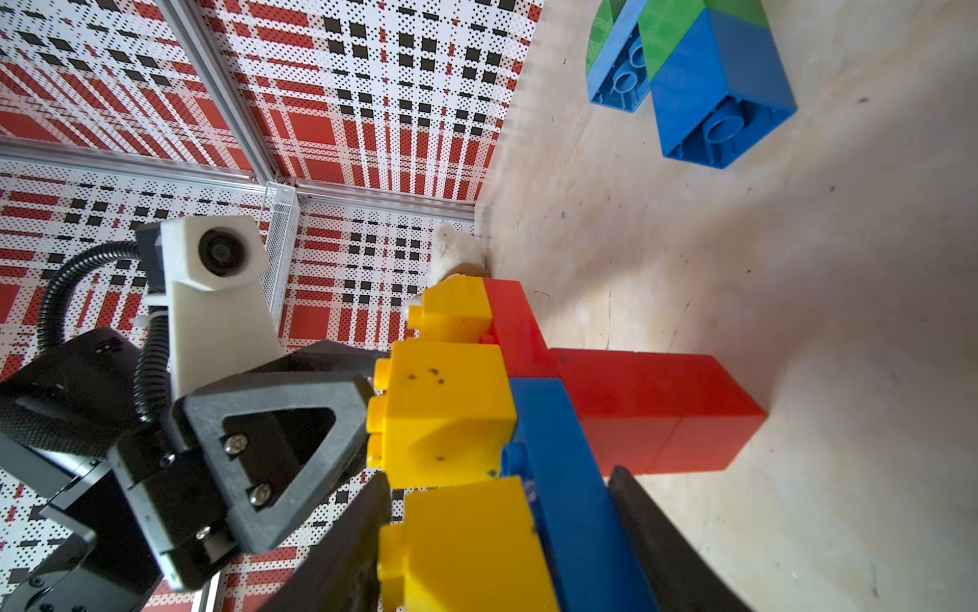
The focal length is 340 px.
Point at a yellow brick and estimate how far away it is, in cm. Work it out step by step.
Position in the image: (463, 553)
Endpoints: (378, 568), (539, 544)
Apparent span = √((539 - 378)² + (568 - 544)²) = 163 px
True span ≈ 3.5 cm
Distance = focal length × true span / apparent span = 340 × 3.5 / 163 = 7.3 cm
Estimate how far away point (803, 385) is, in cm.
11.4
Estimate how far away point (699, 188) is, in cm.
16.2
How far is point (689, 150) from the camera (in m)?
0.142
